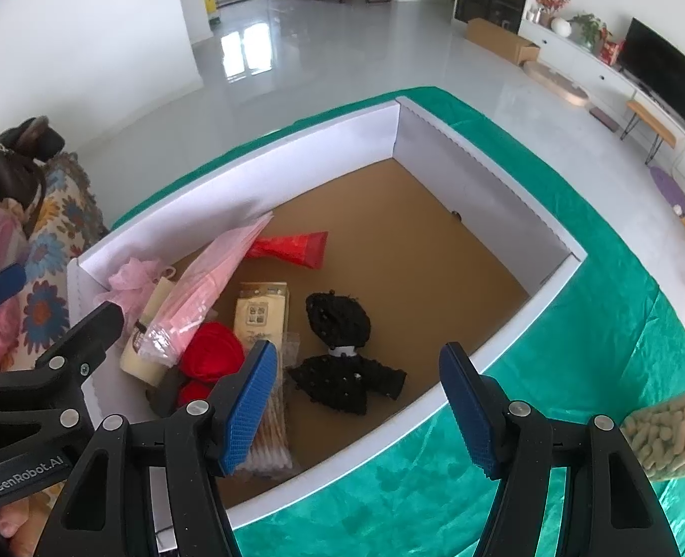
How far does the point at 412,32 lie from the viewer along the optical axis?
6.796ft

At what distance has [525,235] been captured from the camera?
0.321 metres

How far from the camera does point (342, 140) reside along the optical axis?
1.314ft

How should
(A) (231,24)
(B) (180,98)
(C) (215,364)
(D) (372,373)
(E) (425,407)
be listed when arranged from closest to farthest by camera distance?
(E) (425,407)
(C) (215,364)
(D) (372,373)
(B) (180,98)
(A) (231,24)

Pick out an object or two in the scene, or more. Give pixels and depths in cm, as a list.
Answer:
- green-clothed table (585,325): 29.2 cm
- pink packaged cloth (209,280): 28.0 cm
- red packet (292,250): 35.9 cm
- black knitted doll (344,355): 30.2 cm
- white-walled cardboard box (485,169): 32.5 cm

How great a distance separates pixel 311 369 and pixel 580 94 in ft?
8.789

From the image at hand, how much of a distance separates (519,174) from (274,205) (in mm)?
380

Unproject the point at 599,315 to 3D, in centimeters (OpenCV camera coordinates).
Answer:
(32.8, 5.3, 29.5)

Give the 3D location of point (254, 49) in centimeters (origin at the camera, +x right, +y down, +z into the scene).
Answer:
(-74.3, -184.2, 194.2)

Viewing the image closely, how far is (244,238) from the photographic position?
0.328 m

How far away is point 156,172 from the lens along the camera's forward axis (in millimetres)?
1285

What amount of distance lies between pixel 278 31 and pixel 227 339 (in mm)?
3021

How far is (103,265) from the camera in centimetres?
31.0

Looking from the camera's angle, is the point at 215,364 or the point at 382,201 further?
the point at 382,201

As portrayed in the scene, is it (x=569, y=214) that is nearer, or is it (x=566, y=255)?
(x=566, y=255)

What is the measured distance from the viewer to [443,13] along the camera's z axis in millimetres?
2478

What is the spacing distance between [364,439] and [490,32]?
297.9 centimetres

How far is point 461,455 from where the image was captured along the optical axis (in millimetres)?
276
